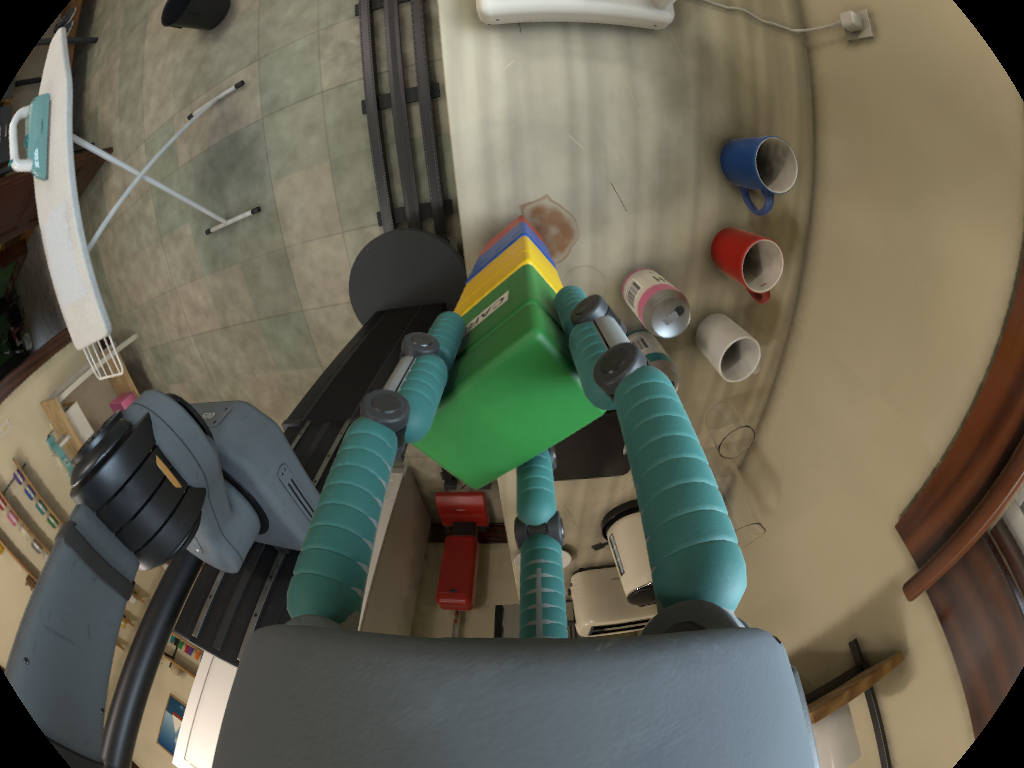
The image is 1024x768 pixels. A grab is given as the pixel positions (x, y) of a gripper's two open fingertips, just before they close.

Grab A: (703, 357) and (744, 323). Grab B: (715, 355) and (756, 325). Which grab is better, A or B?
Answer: A

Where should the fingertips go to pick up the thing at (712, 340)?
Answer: [[705, 364], [740, 320]]

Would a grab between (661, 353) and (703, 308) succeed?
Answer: No

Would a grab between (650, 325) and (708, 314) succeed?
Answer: No

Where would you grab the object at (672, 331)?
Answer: [[636, 329], [682, 283]]

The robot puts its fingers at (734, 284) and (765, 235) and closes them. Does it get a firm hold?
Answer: Yes

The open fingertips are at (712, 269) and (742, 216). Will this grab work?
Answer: No

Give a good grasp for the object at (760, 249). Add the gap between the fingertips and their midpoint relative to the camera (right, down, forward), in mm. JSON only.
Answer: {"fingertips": [[736, 285], [765, 234]], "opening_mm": 90, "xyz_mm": [339, -175, 398]}

